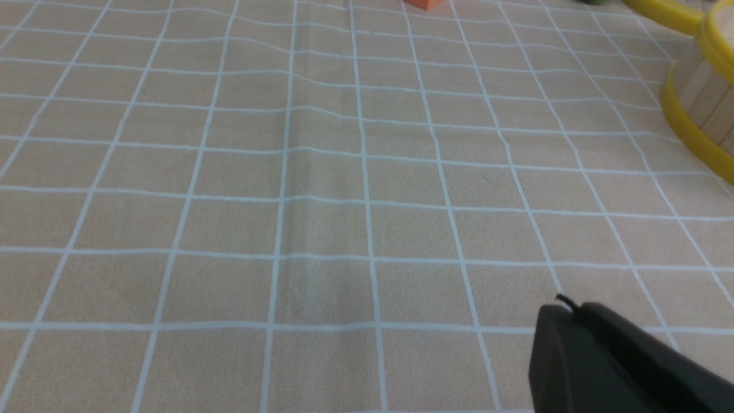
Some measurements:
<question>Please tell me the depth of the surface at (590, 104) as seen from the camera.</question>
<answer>401 millimetres</answer>
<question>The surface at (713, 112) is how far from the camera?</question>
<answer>355 millimetres</answer>
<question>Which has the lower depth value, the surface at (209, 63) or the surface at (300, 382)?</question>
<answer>the surface at (300, 382)</answer>
